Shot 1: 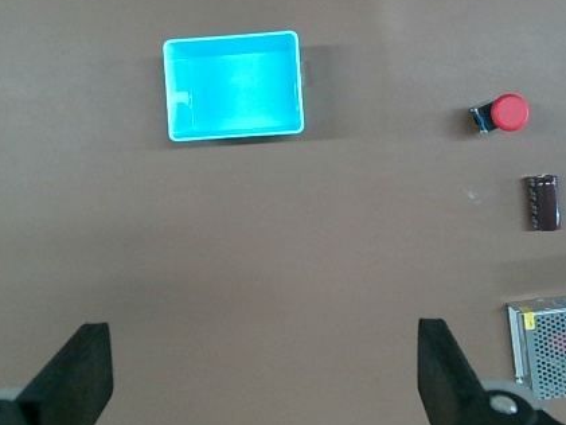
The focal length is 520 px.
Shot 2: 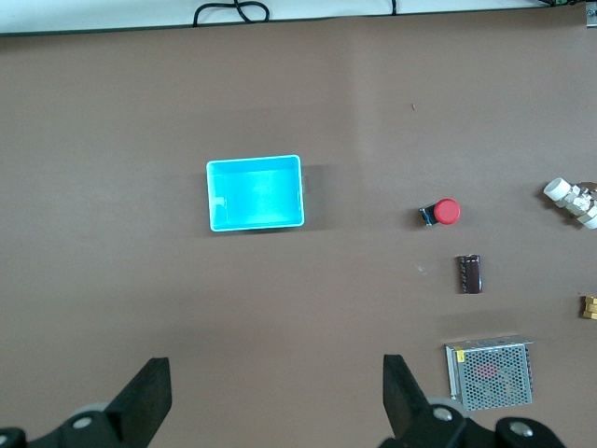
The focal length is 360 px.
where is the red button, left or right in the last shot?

right

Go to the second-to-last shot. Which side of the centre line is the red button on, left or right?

right

